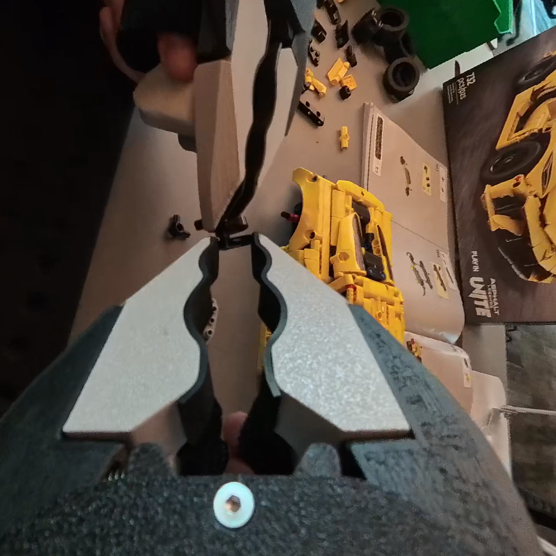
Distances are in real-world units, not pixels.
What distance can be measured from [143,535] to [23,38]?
0.23m

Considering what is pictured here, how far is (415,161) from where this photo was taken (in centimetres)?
47.3

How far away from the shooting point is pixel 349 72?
0.41m

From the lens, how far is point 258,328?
27.2 cm

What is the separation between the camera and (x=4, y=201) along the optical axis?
0.485 feet

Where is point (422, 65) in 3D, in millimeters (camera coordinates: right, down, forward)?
(217, -328, 542)

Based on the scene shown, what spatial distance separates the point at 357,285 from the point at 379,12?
377 millimetres

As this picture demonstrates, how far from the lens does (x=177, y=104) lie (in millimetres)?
138

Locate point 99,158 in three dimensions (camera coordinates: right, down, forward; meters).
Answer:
(-0.107, -0.071, 0.186)

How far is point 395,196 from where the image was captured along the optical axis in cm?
42.9

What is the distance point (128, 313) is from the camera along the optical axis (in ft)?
0.29

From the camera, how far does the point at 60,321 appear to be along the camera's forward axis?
16.4cm

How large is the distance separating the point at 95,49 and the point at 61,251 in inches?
4.96

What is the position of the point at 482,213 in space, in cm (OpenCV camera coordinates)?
(28.3, -9.1, 50.9)

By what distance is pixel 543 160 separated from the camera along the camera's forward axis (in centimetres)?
46.8
